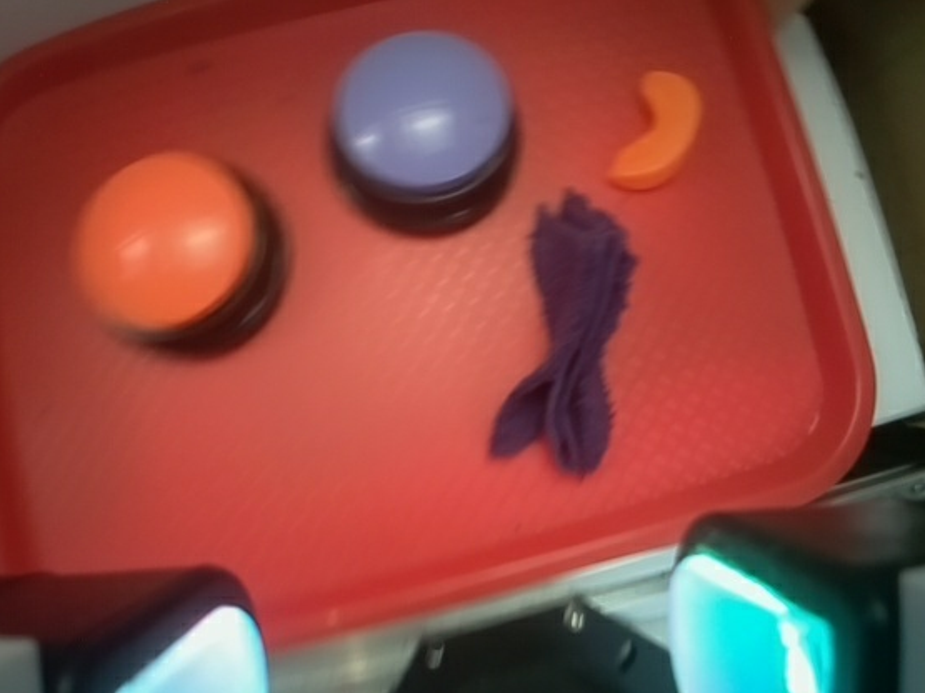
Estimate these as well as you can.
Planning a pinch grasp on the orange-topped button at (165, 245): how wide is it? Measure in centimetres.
7.8 centimetres.
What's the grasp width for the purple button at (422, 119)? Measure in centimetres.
7.4 centimetres.
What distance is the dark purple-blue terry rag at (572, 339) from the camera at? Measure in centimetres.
24.5 centimetres.
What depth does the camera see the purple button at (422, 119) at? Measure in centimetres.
21.7 centimetres.
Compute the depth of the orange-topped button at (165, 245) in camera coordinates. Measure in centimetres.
21.5 centimetres.
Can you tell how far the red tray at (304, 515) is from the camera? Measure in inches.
9.7 inches.
